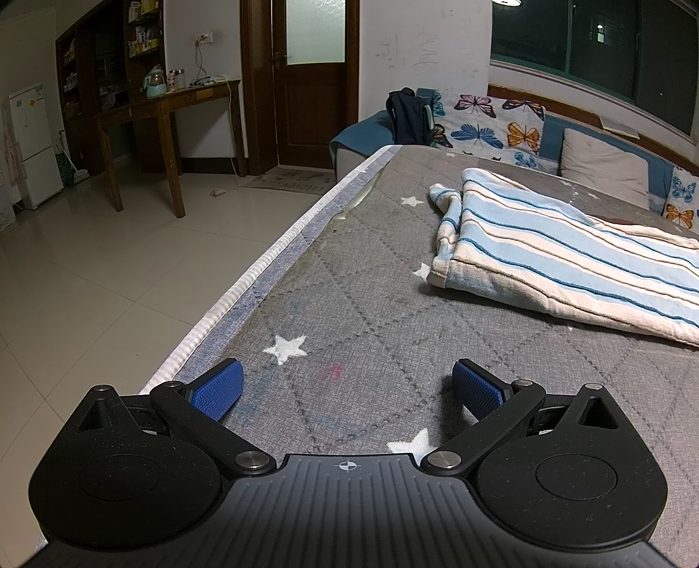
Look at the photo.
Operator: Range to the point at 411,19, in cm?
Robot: 139.1
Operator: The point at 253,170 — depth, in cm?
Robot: 232.4
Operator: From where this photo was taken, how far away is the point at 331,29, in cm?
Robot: 177.0
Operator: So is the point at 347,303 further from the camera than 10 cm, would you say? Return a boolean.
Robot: true
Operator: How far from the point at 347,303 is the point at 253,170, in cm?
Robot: 242.3
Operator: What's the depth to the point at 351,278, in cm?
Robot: 22.4
